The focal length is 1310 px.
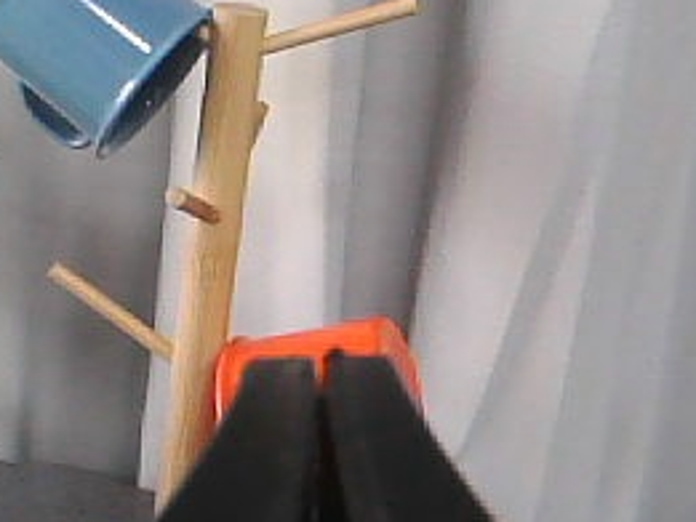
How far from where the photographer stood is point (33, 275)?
71.1 cm

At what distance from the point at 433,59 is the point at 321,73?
2.47 inches

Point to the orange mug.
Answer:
(318,350)

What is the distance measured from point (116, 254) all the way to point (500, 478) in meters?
0.231

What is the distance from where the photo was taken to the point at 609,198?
615 mm

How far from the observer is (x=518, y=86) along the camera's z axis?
60.7 centimetres

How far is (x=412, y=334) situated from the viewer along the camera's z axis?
676mm

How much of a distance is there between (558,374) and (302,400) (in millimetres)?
560

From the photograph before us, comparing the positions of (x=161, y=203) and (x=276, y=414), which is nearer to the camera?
(x=276, y=414)

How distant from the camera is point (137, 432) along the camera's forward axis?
28.96 inches

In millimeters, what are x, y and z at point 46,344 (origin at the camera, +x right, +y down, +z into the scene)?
(-166, 46, 726)

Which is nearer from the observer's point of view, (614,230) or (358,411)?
(358,411)

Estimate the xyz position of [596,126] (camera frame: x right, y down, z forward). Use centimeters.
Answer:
(11.3, -6.2, 60.0)

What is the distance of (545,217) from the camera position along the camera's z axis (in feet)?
2.039

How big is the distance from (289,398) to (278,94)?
0.521m

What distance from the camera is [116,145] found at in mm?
538

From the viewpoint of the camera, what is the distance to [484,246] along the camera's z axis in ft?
2.096

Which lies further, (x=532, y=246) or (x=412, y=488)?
(x=532, y=246)
